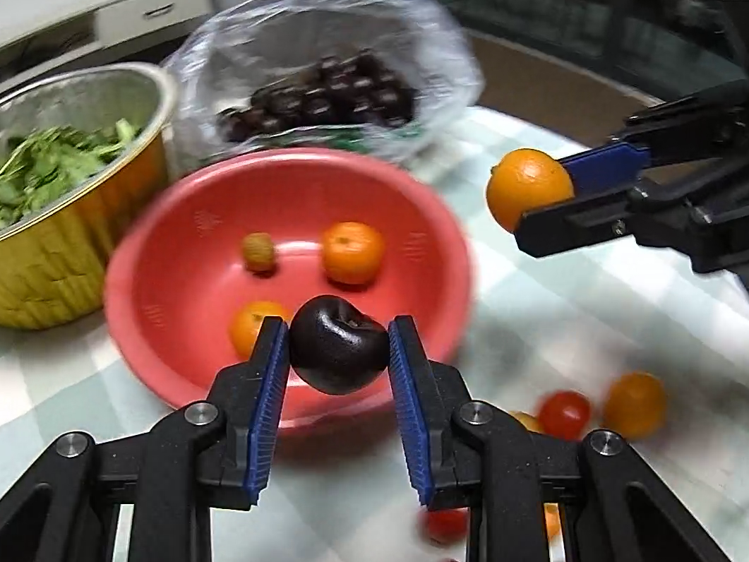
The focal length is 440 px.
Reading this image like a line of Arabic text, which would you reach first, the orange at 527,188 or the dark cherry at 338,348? the orange
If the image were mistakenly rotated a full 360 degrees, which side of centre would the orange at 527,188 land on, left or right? right
